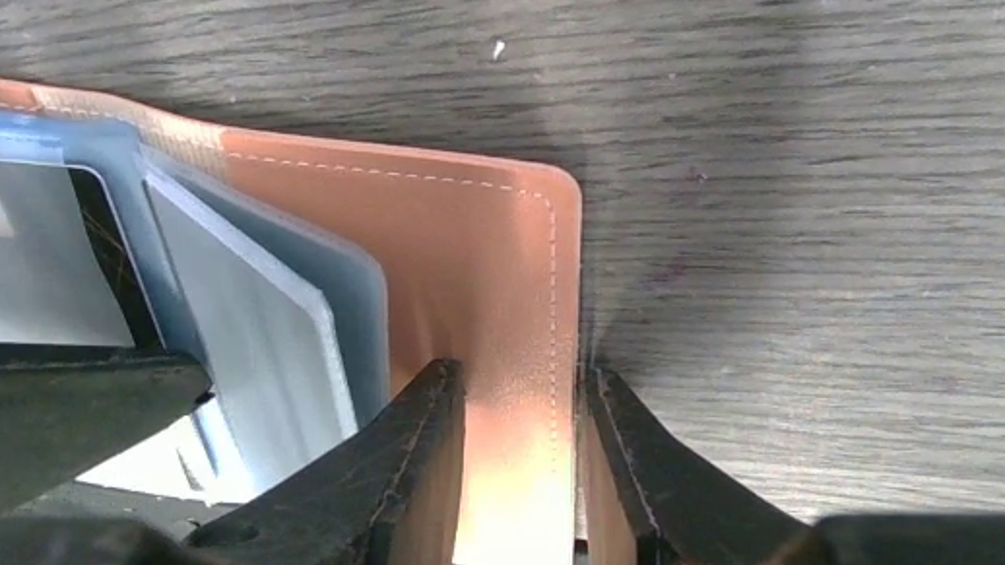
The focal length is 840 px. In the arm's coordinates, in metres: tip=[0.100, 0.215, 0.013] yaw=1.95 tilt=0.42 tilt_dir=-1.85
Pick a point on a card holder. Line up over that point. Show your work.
Card holder: at (462, 222)
Going straight down, the gripper lands at: (529, 374)
Error right in the image ≈ -0.011 m
Error up in the image ≈ 0.031 m
Image right, in the arm's axes = (cos(yaw), sin(yaw)) = (cos(1.95), sin(1.95)) = (-0.370, 0.929)
Image up, in the arm's axes = (-sin(yaw), cos(yaw)) = (-0.929, -0.370)
Move = error right × image right + error up × image up = -0.011 × (-0.370, 0.929) + 0.031 × (-0.929, -0.370) = (-0.025, -0.022) m
New position = tip + move = (0.100, 0.215) + (-0.025, -0.022) = (0.075, 0.193) m
Distance to move = √((-0.025)² + (-0.022)²) = 0.033 m
Lined up before moving (within 0.02 m)? 0.033 ≥ 0.02, so no
